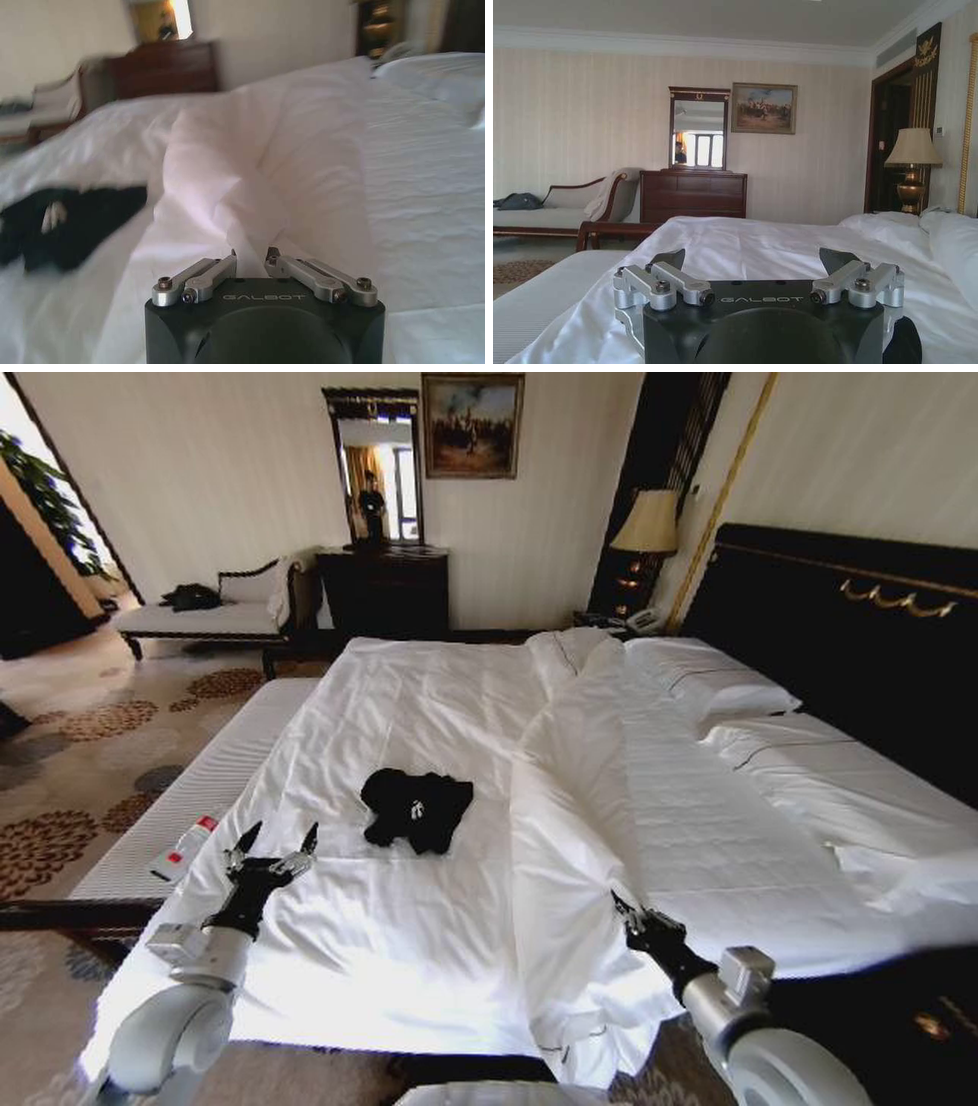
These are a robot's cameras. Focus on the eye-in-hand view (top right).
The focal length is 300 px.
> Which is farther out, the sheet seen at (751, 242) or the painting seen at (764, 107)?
The painting is further.
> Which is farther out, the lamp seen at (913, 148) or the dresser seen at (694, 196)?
The dresser is further.
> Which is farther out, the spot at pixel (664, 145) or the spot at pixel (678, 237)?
The spot at pixel (664, 145) is further.
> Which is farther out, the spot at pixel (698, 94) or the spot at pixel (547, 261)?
The spot at pixel (698, 94) is further.
